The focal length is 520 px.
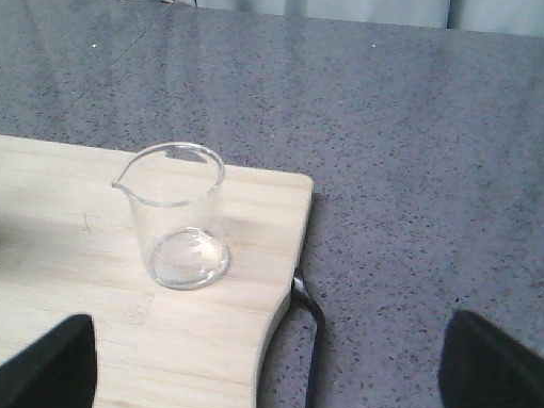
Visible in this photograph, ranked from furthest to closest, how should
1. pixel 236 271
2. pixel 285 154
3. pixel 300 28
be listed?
pixel 300 28, pixel 285 154, pixel 236 271

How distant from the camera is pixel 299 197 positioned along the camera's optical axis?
0.330 metres

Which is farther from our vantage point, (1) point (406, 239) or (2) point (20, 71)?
(2) point (20, 71)

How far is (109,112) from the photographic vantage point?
443mm

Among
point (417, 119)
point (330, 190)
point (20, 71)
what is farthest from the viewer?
point (20, 71)

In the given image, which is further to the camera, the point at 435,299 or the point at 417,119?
the point at 417,119

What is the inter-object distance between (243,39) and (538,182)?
33.2 cm

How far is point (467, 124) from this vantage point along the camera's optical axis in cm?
43.5

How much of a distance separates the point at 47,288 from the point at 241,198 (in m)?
0.121

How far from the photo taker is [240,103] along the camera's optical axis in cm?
45.7

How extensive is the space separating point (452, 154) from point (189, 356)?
0.261 meters

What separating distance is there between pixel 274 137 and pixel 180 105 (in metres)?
0.094

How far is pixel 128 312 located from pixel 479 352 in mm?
197

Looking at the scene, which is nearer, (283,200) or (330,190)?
(283,200)

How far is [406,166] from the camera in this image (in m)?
0.388

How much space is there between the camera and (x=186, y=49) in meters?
0.542

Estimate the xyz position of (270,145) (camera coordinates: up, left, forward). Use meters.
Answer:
(0.046, 0.001, 0.408)

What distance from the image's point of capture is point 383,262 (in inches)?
12.26

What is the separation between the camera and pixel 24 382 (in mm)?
85

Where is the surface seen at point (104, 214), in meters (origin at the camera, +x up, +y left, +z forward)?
(-0.006, 0.101, 0.317)

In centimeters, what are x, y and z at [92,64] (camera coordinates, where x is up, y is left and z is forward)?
(13.5, 17.4, 51.2)

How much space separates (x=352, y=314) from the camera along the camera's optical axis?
11.06 inches

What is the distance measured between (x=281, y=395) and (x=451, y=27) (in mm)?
506
